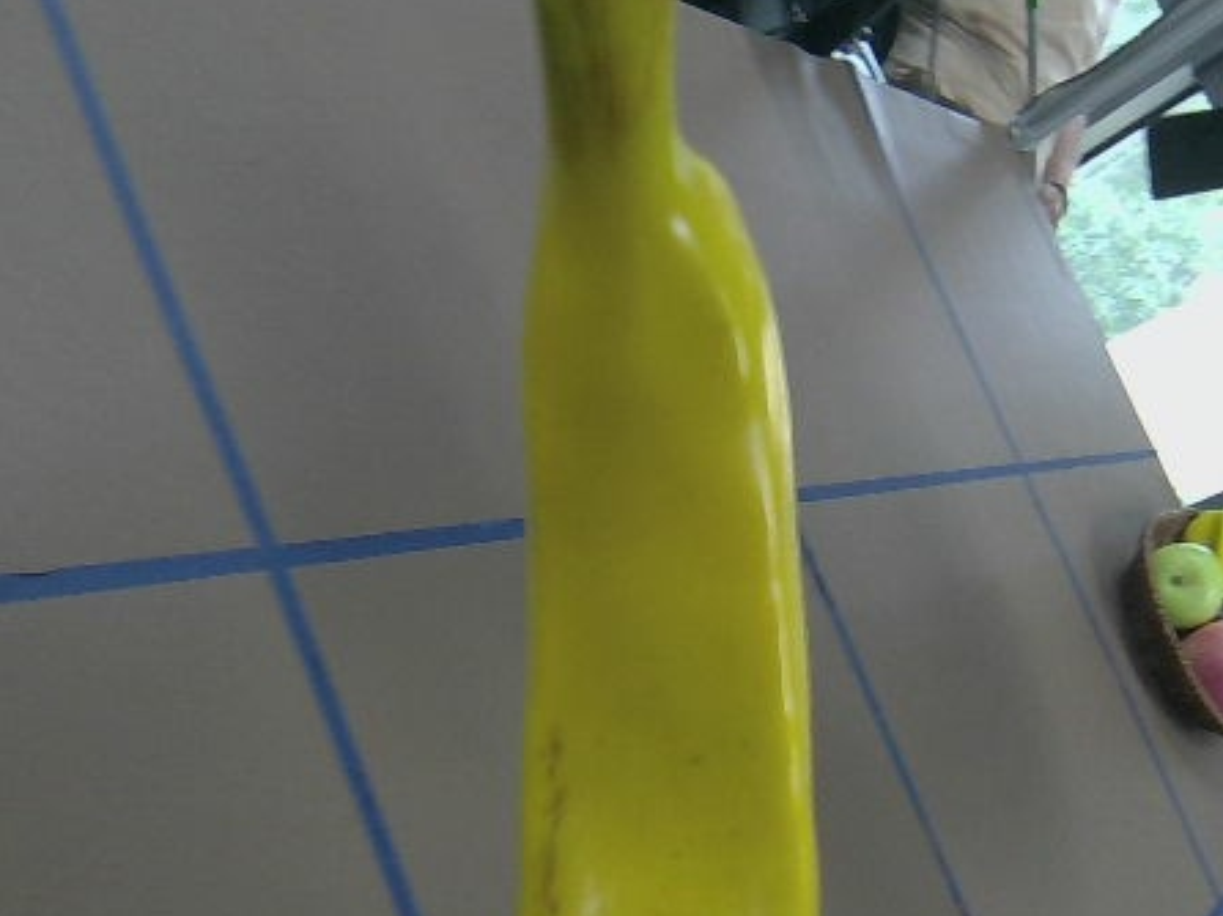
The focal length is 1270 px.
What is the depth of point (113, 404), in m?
0.477
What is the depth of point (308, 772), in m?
0.480
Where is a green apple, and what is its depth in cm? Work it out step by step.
Pixel: (1185, 569)
Edges: (1182, 544), (1197, 622)
Span in pixels = sqrt((1197 - 1182)^2 + (622 - 544)^2) = 79 px
True span ≈ 7.1 cm
Depth = focal length * true span / span in pixels = 1270 * 7.1 / 79 = 114.1 cm
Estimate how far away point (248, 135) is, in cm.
57.9
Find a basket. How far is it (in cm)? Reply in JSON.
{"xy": [1150, 629], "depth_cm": 114.6}
